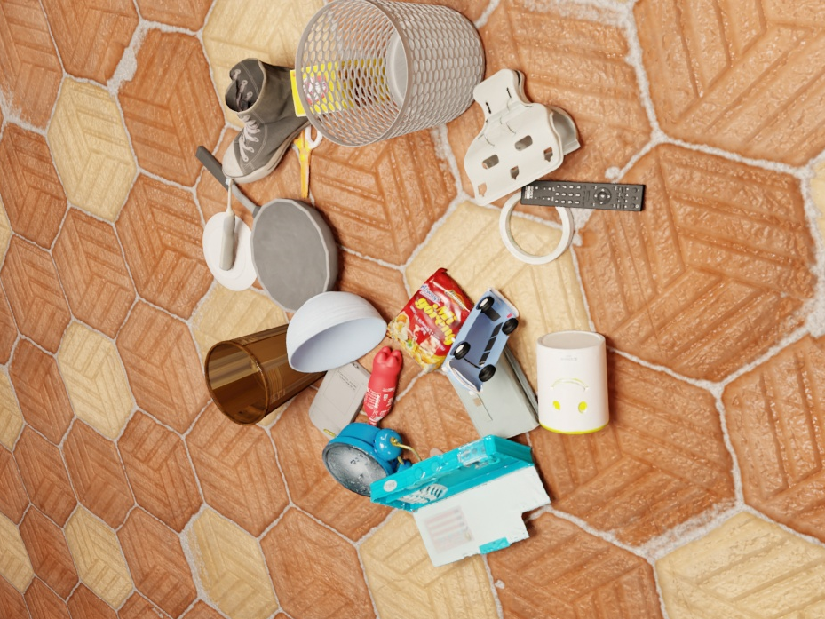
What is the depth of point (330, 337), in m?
1.148
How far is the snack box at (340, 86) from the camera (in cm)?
106.5
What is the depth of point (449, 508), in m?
1.097
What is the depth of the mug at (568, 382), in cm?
98.5
